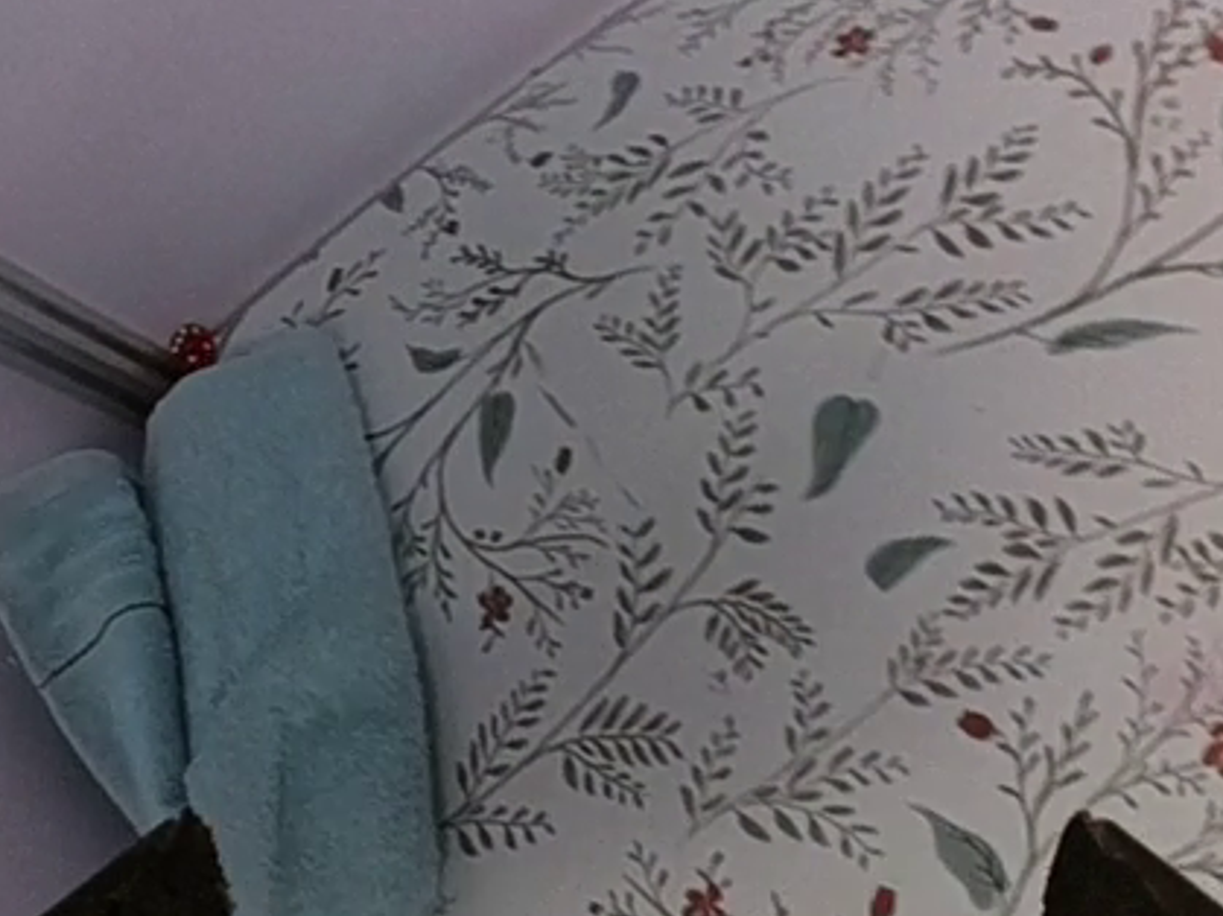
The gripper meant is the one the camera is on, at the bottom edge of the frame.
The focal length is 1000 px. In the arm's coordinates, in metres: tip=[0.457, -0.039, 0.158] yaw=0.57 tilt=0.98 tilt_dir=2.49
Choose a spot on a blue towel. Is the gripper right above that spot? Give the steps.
Blue towel: pixel (287, 692)
Going straight down, the gripper lands at: (930, 843)
Gap right in the picture ≈ -0.184 m
Gap up in the picture ≈ 0.044 m
Picture right, in the arm's axes = (cos(yaw), sin(yaw)) = (cos(0.57), sin(0.57)) = (0.842, 0.540)
Picture up, in the arm's axes = (-sin(yaw), cos(yaw)) = (-0.540, 0.842)
Move = gap right × picture right + gap up × picture up = -0.184 × (0.842, 0.540) + 0.044 × (-0.540, 0.842) = (-0.179, -0.062) m
Goal = tip + move = (0.457, -0.039) + (-0.179, -0.062) = (0.278, -0.101) m
Distance to move = √((-0.179)² + (-0.062)²) = 0.189 m
Lined up (within 0.02 m)? 0.189 ≥ 0.02, so no
